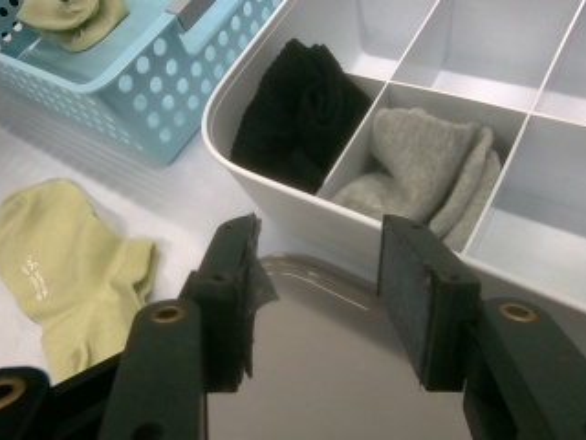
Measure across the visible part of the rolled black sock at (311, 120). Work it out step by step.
Physical size ≈ 5.0 cm
Edge pixels: (257, 92), (348, 140)
Size in pixels = √((348 − 257)² + (140 − 92)²) = 103 px
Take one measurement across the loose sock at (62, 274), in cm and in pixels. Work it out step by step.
Physical size ≈ 8.8 cm
Edge pixels: (15, 299), (132, 238)
Size in pixels = √((132 − 15)² + (299 − 238)²) = 132 px
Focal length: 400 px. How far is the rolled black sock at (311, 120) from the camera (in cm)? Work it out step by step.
Distance from the camera = focal length × physical size / size in pixels = 400 × 5.0 / 103 = 19.4 cm
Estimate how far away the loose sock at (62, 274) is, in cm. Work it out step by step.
Distance from the camera = focal length × physical size / size in pixels = 400 × 8.8 / 132 = 26.7 cm
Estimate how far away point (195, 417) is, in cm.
4.9
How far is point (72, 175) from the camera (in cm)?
30.6
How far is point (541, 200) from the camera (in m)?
0.19
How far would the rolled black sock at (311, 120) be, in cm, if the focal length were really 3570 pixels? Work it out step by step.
Distance from the camera = focal length × physical size / size in pixels = 3570 × 5.0 / 103 = 173.3 cm
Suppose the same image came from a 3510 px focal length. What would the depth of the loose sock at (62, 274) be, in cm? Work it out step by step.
Distance from the camera = focal length × physical size / size in pixels = 3510 × 8.8 / 132 = 234.0 cm
